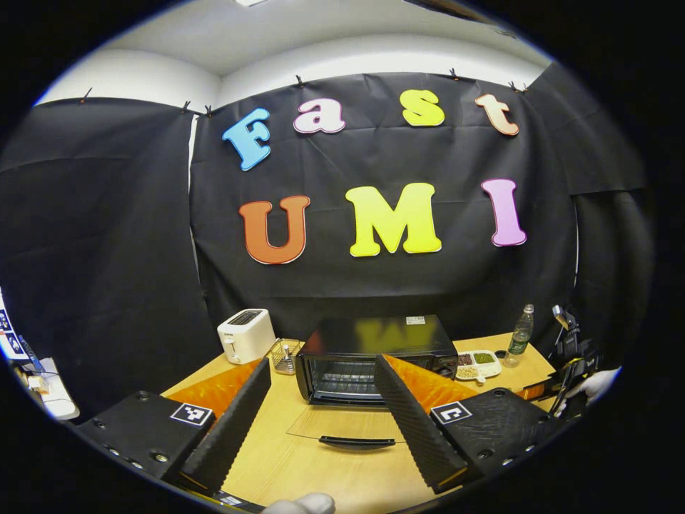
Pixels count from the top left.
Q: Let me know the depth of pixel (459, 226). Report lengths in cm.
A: Somewhere near 72.1 cm.
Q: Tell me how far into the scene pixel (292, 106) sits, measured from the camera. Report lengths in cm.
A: 79.4 cm from the camera.
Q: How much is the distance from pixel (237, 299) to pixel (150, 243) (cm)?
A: Just about 46.5 cm.
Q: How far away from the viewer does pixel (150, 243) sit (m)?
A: Approximately 0.661 m.
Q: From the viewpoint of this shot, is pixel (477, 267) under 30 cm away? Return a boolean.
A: false
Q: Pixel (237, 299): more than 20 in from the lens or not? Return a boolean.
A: true
